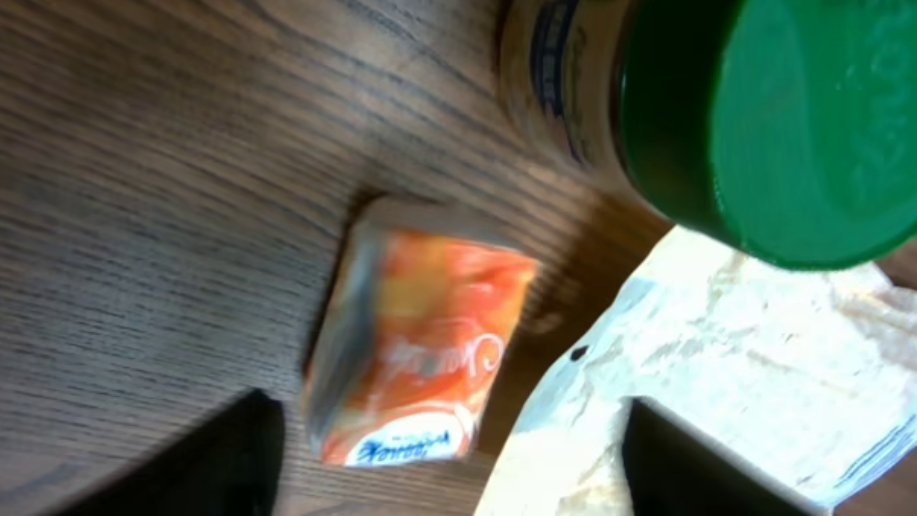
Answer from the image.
Operator: How far is the orange tissue pack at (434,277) from the end effector fingertips in cm?
Robot: approx. 3.6 centimeters
